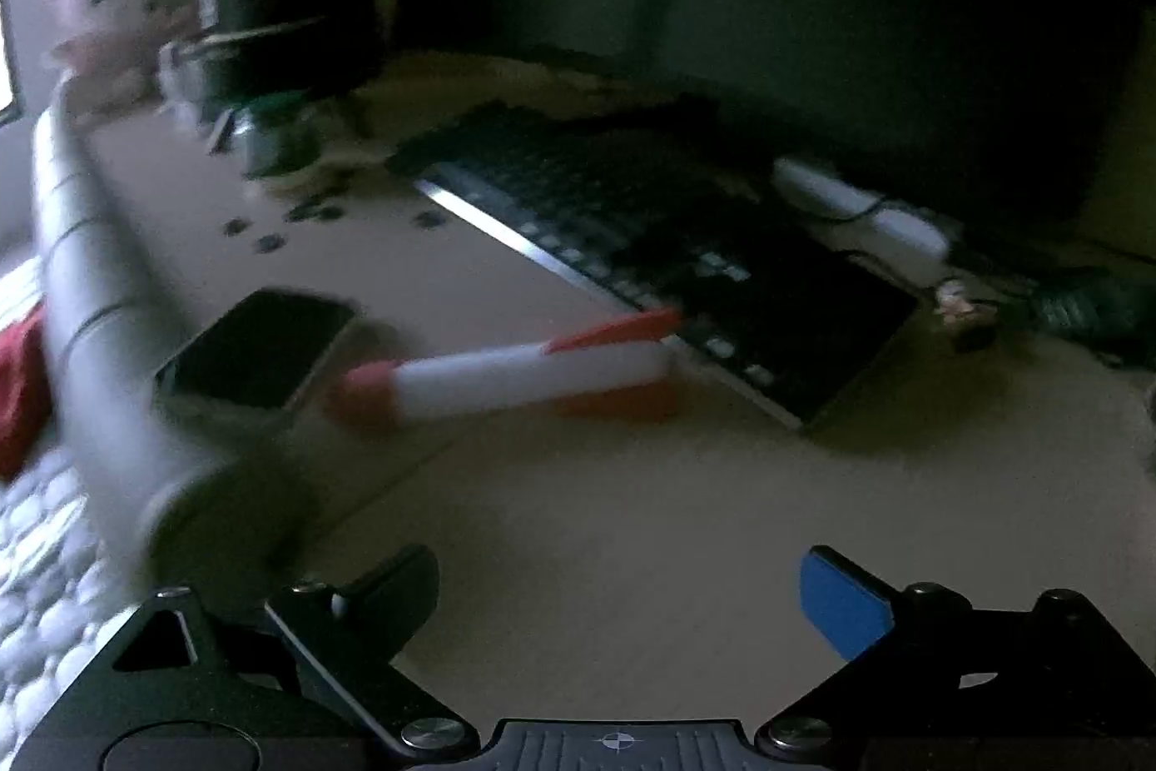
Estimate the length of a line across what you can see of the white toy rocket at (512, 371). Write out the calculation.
Real size ≈ 16.0 cm
Edge pixels: (337, 379), (670, 364)
Size in pixels = √((670 - 337)² + (379 - 364)²) = 333 px
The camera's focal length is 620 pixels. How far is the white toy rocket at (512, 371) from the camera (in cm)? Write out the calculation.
Depth = focal length × real size / size in pixels = 620 × 16.0 / 333 = 29.8 cm
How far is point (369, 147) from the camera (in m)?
0.55
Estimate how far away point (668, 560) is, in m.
0.25
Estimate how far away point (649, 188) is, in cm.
40.2
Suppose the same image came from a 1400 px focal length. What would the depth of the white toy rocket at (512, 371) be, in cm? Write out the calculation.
Depth = focal length × real size / size in pixels = 1400 × 16.0 / 333 = 67.3 cm
